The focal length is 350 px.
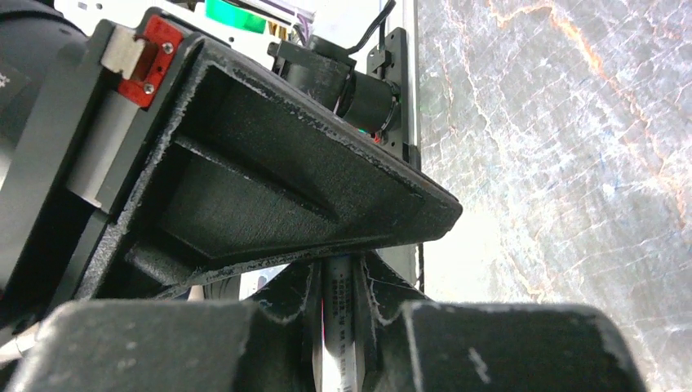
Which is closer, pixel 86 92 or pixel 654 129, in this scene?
pixel 86 92

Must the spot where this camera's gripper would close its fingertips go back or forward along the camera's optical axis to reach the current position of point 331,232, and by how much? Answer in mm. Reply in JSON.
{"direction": "back", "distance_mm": 45}

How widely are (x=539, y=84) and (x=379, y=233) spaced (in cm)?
22.9

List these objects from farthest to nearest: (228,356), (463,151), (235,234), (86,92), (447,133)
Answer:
(447,133)
(463,151)
(235,234)
(86,92)
(228,356)

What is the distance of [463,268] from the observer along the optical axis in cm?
29.6

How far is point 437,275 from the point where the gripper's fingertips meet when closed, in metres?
0.20

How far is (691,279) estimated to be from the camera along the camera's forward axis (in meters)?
0.18

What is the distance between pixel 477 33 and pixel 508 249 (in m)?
0.20

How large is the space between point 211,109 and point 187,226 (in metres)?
0.04

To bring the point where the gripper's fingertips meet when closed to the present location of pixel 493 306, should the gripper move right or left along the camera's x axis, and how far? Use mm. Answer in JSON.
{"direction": "right", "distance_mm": 16}

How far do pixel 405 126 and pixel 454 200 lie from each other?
0.29 metres

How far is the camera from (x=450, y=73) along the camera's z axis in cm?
34.9

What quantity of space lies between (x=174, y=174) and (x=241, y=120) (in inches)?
0.87

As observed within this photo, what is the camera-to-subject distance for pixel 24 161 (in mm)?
78

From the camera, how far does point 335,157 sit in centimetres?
9.6

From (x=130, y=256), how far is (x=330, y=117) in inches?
2.58

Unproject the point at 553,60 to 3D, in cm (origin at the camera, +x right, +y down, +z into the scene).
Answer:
(15.4, -10.0, 25.8)

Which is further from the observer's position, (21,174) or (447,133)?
(447,133)

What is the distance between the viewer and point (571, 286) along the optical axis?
0.22m

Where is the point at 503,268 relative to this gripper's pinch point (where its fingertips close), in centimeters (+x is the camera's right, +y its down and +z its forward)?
(12.2, 3.7, 11.7)

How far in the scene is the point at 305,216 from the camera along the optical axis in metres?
0.10

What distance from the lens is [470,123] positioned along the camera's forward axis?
315 millimetres

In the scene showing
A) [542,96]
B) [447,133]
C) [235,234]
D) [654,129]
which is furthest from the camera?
[447,133]

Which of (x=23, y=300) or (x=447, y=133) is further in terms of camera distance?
(x=447, y=133)

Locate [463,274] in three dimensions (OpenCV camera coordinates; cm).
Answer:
(10.0, 6.5, 29.6)

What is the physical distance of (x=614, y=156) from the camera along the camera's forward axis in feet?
0.70

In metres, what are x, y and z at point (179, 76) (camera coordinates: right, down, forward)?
(-0.036, -0.026, 0.076)
